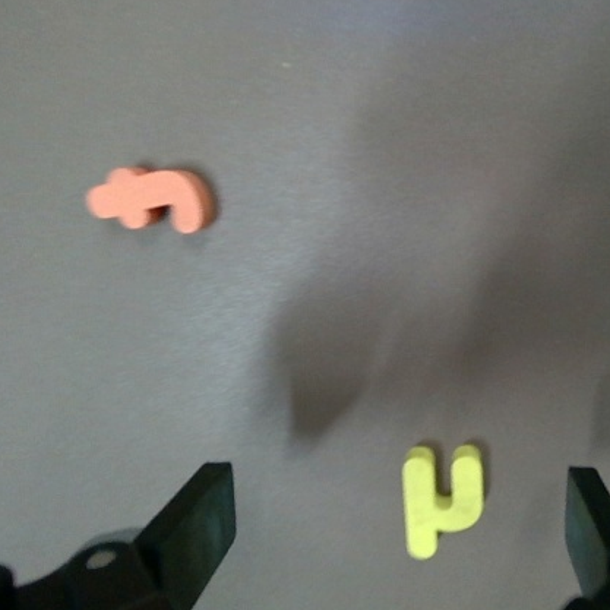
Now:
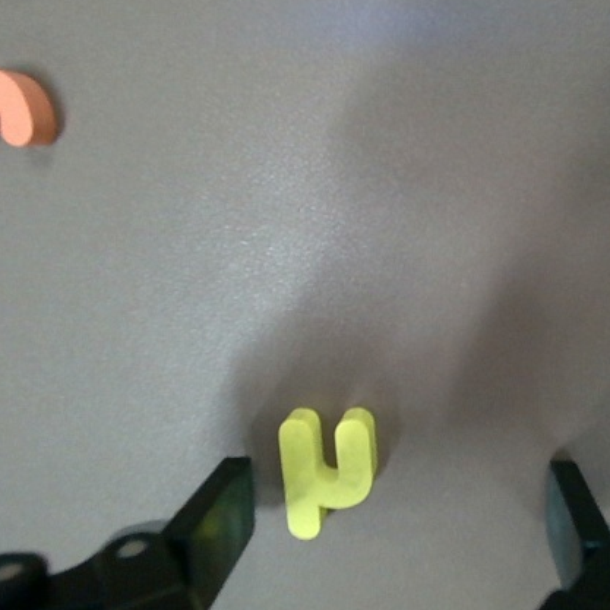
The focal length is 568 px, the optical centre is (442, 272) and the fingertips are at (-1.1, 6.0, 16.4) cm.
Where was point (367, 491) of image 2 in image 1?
[478, 515]
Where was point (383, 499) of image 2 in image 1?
[489, 521]
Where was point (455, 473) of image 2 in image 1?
[549, 497]
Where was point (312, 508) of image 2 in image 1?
[429, 532]
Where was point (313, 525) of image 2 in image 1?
[430, 547]
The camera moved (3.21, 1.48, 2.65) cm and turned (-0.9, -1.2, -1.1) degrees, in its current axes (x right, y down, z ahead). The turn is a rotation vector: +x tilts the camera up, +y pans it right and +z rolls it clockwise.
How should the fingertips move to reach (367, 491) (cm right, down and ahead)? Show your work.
In image 1: (478, 515)
Lens distortion: small
Without the rotation = (478, 515) rotated by (0.9, 1.2, 1.1) degrees = (485, 506)
Parallax in x = 485 − 367 = 118 px
Pixels from centre = 485 − 442 = 43 px
Depth = (focal length × move right − pixels from centre × move ahead) / parallax = (568 × 3.21 − 43 × 2.65) / 118 = (1823.28 − 113.95) / 118 = 1709.33 / 118 = 14.5 cm
Right of the camera = (x − centre x) × depth / focal length = (367 − 442) × 14.5 / 568 = -1.9 cm
Down from the camera = (y − centre y) × depth / focal length = (491 − 272) × 14.5 / 568 = 5.6 cm
Offset = (right, down, depth) − fingertips = (-1.9, 5.6, 14.5) − (-1.1, 6.0, 16.4) = (-0.8, -0.4, -1.9) cm
Between the fingers? yes
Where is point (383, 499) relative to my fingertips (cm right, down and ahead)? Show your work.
In image 1: (489, 521)
Lens distortion: small
Without the rotation = (489, 521) rotated by (0.9, 1.2, 1.1) degrees = (496, 512)
Parallax in x = 496 − 383 = 113 px
Pixels from centre = 496 − 442 = 54 px
Depth = (focal length × move right − pixels from centre × move ahead) / parallax = (568 × 3.21 − 54 × 2.65) / 113 = (1823.28 − 143.1) / 113 = 1680.18 / 113 = 14.9 cm
Right of the camera = (x − centre x) × depth / focal length = (383 − 442) × 14.9 / 568 = -1.5 cm
Down from the camera = (y − centre y) × depth / focal length = (499 − 272) × 14.9 / 568 = 6.0 cm
Offset = (right, down, depth) − fingertips = (-1.5, 6.0, 14.9) − (-1.1, 6.0, 16.4) = (-0.4, 0.0, -1.5) cm
Between the fingers? yes
